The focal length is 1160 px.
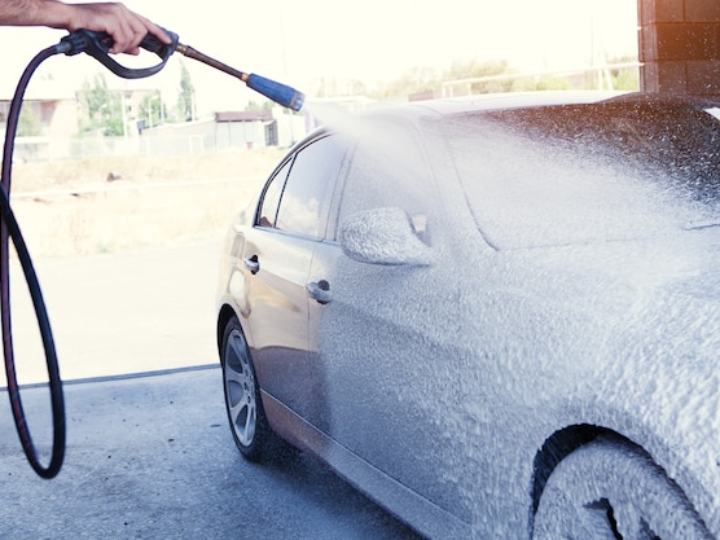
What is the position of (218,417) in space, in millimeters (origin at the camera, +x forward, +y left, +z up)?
(6579, 804, -837)

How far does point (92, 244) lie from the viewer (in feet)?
85.3

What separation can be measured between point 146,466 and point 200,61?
103 inches

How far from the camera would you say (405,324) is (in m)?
3.38

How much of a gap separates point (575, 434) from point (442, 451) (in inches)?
22.9

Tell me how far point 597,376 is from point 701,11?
675 cm

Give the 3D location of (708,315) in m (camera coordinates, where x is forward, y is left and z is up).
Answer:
(2.39, -0.72, -0.09)

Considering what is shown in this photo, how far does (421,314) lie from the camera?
3.31 m

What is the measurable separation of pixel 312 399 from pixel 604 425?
1885 millimetres

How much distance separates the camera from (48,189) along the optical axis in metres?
45.3

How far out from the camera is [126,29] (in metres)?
3.31

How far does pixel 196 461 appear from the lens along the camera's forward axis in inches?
225

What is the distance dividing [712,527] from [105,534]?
3.11m

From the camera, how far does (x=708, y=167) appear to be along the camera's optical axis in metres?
3.61

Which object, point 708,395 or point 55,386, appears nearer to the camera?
point 708,395

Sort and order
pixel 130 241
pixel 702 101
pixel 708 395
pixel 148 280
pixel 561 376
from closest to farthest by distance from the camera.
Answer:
pixel 708 395
pixel 561 376
pixel 702 101
pixel 148 280
pixel 130 241

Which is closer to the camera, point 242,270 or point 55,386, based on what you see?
point 55,386

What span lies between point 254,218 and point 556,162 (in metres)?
2.29

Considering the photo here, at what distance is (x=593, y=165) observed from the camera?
3.55 metres

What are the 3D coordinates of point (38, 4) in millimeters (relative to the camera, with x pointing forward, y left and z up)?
(3163, 876, 723)

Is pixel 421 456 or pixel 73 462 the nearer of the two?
pixel 421 456

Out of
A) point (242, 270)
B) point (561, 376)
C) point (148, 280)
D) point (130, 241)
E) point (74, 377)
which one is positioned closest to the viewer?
point (561, 376)

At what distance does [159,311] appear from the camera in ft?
38.4
